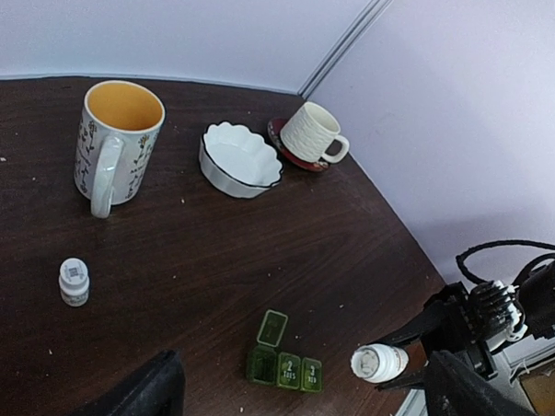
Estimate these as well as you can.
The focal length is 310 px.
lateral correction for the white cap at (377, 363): right by 5.4 centimetres
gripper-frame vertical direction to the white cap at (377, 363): down
